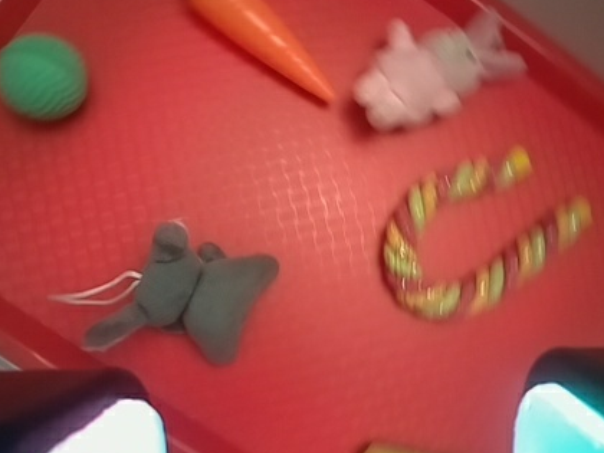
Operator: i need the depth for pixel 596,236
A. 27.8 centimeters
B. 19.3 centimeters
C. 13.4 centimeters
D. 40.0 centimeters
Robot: A
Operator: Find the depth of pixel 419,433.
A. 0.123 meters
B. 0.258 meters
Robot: B
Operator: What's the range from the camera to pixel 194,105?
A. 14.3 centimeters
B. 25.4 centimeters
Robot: B
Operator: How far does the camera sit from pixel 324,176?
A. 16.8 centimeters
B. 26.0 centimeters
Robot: B
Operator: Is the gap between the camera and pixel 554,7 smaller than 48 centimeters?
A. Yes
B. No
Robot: A
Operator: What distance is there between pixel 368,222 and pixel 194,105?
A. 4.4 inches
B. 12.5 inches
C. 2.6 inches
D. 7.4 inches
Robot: A
